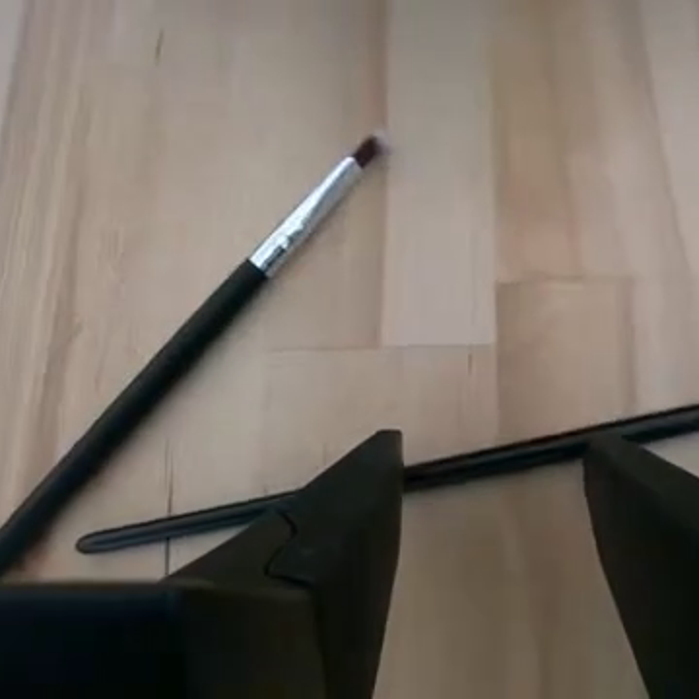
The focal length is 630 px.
the thin paintbrush at <527, 455> fingertip range: 0.3 inches
claw tip to the silver ferrule distance: 2.6 inches
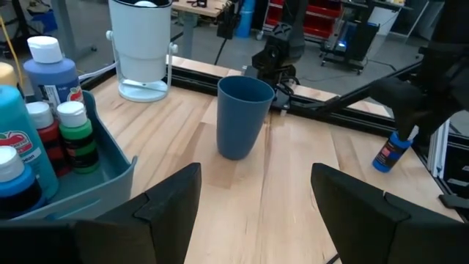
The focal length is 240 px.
the green-labelled paint bottle at <75, 127> fingertip range: 10.6 inches
claw tip to the white cap at <45, 47> distance: 11.5 inches
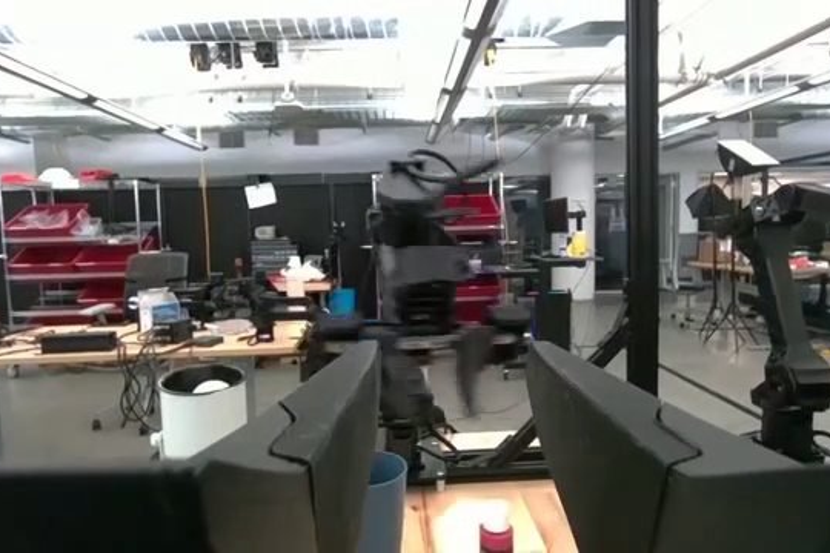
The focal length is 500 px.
the white cap at <494, 529> fingertip range: 17.5 inches
